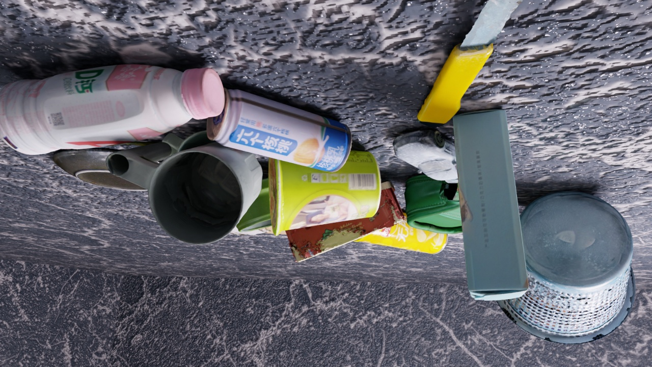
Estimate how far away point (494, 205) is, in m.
0.426
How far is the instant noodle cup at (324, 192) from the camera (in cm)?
55.8
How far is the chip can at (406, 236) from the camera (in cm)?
86.9
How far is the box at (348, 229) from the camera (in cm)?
68.3
